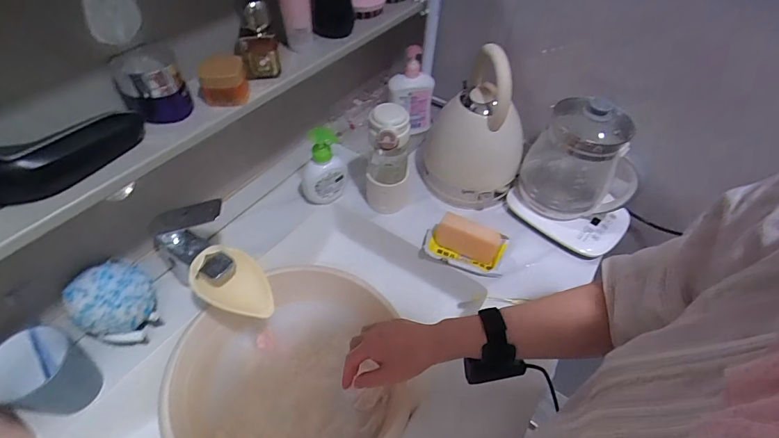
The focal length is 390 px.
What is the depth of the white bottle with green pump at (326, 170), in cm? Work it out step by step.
Edge pixels: (328, 127), (315, 204)
Real size ≈ 14.5 cm
Size in the image = √((328 - 315)² + (204 - 127)²) = 78 px
Depth = focal length × real size / size in the image = 390 × 14.5 / 78 = 72.5 cm
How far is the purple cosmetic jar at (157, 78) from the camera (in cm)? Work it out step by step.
Edge pixels: (139, 46), (172, 123)
Real size ≈ 9.9 cm
Size in the image = √((172 - 139)² + (123 - 46)²) = 84 px
Depth = focal length × real size / size in the image = 390 × 9.9 / 84 = 46.0 cm
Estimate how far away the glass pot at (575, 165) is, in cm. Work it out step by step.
Edge pixels: (603, 100), (545, 217)
Real size ≈ 22.8 cm
Size in the image = √((603 - 545)² + (217 - 100)²) = 131 px
Depth = focal length × real size / size in the image = 390 × 22.8 / 131 = 67.9 cm
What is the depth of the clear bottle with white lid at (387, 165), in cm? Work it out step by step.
Edge pixels: (391, 102), (385, 214)
Real size ≈ 19.9 cm
Size in the image = √((391 - 385)² + (214 - 102)²) = 112 px
Depth = focal length × real size / size in the image = 390 × 19.9 / 112 = 69.3 cm
